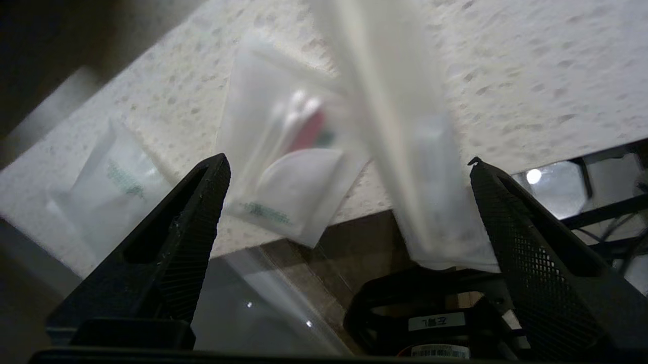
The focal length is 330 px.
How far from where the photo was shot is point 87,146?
19.7 centimetres

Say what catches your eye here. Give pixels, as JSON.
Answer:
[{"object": "clear-wrapped toiletries", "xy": [298, 188]}]

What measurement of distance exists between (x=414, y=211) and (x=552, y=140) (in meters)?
0.061

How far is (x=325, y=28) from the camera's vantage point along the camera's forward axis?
0.126m

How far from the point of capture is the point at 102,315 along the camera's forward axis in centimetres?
6.7

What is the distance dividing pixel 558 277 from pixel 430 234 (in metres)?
0.081

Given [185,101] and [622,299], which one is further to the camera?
[185,101]

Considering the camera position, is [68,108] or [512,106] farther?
[68,108]

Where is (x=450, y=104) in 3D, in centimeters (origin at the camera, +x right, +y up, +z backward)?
(4.9, 3.0, -13.0)

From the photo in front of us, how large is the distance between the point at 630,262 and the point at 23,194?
0.392 metres

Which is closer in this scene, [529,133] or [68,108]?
[529,133]

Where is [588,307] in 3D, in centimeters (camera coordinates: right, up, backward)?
(5.5, -2.6, -6.9)

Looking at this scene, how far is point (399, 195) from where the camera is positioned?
0.151 meters

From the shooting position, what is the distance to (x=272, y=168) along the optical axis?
6.37 inches

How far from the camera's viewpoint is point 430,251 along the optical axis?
0.164 metres

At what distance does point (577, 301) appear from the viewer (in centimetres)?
7.1

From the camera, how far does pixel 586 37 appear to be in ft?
0.353

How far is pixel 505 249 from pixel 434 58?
71 mm
